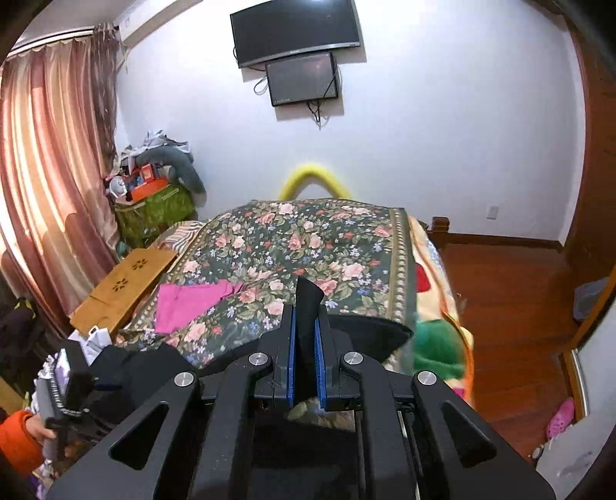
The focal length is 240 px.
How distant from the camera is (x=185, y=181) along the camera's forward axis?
5.201 feet

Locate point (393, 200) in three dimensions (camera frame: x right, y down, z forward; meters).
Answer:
(0.596, -0.355, 1.429)

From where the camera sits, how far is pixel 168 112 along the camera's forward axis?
138.7 centimetres

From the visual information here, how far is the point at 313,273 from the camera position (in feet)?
1.943

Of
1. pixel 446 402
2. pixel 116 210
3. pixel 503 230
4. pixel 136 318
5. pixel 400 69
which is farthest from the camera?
pixel 116 210

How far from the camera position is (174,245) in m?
0.994

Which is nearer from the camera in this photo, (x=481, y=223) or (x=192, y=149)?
(x=481, y=223)

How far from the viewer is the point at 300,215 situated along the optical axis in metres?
0.781

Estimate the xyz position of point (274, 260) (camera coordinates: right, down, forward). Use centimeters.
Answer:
(-7.9, 1.4, 70.4)

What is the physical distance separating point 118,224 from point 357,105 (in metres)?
1.980

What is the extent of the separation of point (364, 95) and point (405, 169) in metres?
0.516

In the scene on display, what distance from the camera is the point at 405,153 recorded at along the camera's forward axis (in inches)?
48.42

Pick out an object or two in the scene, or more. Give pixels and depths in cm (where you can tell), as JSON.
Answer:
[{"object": "wooden lap table", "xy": [123, 285], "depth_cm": 74.6}, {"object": "black pants", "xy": [306, 308]}]

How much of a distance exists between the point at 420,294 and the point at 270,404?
44.4cm

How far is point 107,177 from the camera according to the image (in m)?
1.415

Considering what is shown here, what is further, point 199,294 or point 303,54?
point 303,54

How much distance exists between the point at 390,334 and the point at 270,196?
160.6 centimetres

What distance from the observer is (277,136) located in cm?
136.8
